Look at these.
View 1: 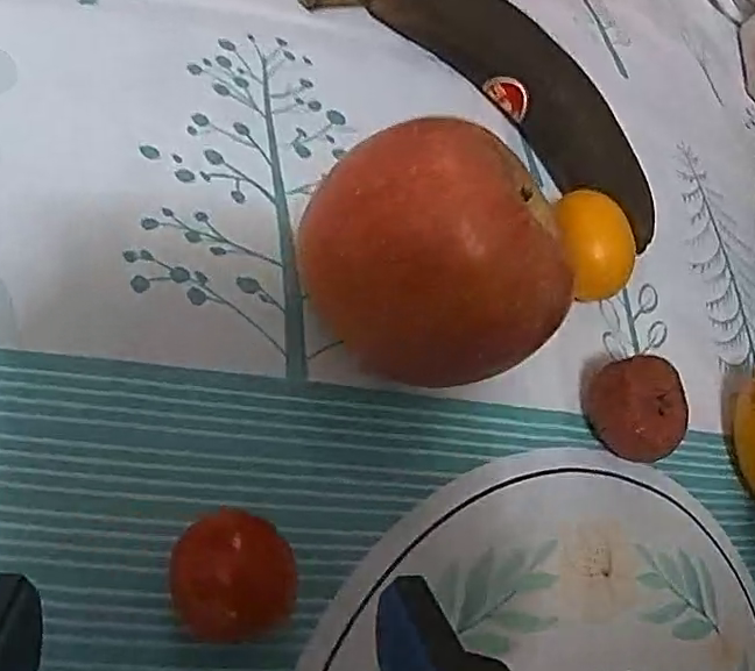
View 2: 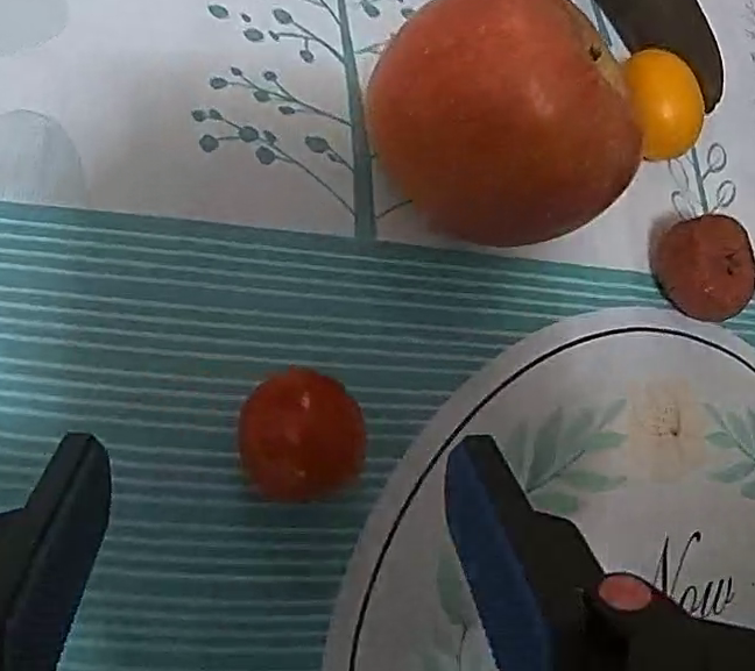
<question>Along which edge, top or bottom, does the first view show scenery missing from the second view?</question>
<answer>top</answer>
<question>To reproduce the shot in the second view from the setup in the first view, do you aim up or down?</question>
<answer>down</answer>
